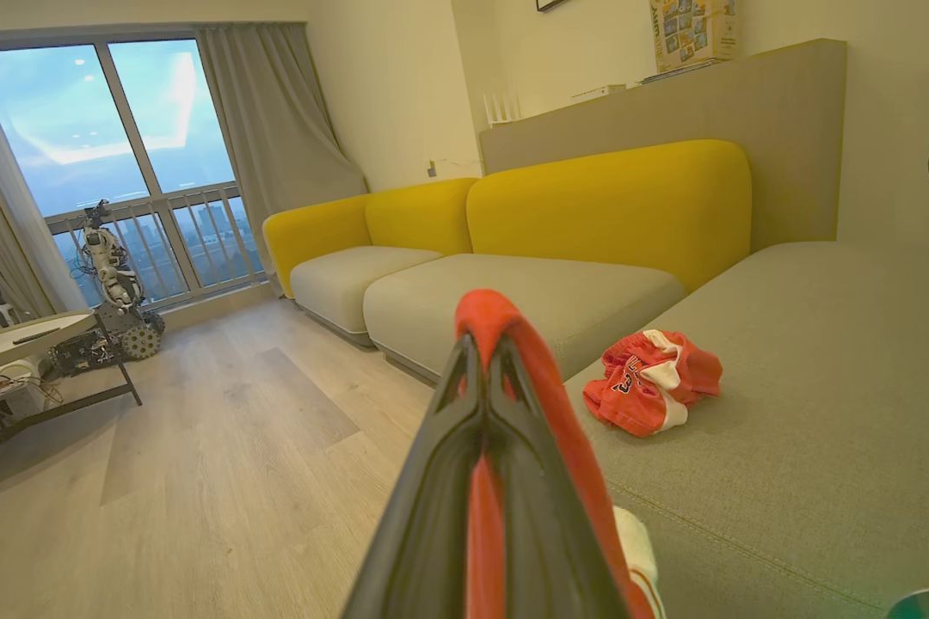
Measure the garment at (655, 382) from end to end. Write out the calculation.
Physical size ≈ 14.0 cm
Opposite edges: (629, 431), (682, 335)
Apparent size = √((682 - 629)² + (431 - 335)²) = 110 px
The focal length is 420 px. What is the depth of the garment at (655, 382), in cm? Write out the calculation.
Depth = focal length · physical size / apparent size = 420 · 14.0 / 110 = 53.5 cm
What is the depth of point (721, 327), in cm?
73.8
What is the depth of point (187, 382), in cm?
203.8
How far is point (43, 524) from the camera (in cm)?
115.2
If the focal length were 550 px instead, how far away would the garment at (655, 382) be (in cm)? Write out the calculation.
Depth = focal length · physical size / apparent size = 550 · 14.0 / 110 = 70.0 cm
